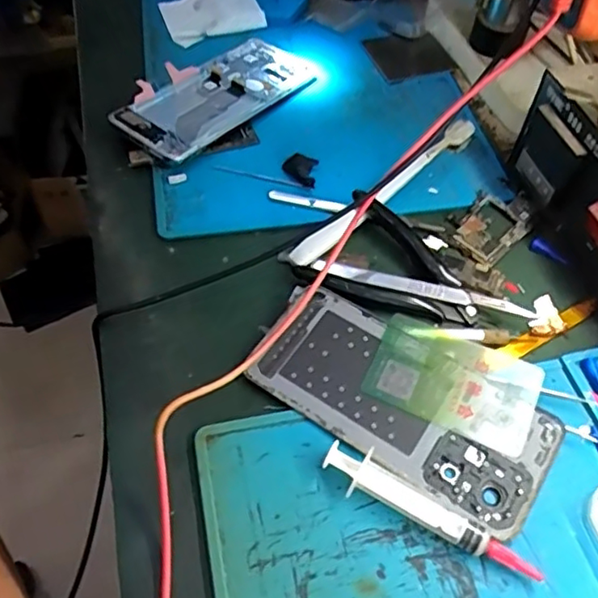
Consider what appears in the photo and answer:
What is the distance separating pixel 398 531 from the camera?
0.927ft

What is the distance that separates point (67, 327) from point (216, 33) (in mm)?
831

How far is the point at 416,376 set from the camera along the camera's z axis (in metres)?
0.323

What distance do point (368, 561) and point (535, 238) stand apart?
0.231m

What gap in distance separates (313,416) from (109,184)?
0.698 feet

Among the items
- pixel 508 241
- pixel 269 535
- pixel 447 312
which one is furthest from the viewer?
pixel 508 241

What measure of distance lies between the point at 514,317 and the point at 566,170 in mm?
93

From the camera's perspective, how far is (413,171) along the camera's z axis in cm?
41.1

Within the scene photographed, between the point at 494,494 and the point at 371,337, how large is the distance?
10.1 cm

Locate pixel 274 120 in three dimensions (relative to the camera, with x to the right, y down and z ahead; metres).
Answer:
(-0.018, -0.132, 0.444)

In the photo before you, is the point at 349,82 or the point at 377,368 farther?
the point at 349,82

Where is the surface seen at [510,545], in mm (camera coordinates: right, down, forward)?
(96, 112, 278)

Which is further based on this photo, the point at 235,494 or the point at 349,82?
the point at 349,82

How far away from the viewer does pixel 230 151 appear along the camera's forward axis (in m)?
0.427

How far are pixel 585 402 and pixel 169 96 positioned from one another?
0.340 meters

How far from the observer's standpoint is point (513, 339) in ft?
1.142

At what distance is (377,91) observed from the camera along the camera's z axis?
0.468 metres

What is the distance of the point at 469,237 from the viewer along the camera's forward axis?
39.2 centimetres

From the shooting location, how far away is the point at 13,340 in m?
1.205

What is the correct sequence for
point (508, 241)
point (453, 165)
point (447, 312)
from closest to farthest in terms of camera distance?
point (447, 312), point (508, 241), point (453, 165)

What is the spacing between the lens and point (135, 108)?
0.430 m

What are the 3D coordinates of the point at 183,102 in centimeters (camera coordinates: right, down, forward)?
(-8.4, -14.4, 44.2)

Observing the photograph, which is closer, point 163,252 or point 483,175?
point 163,252
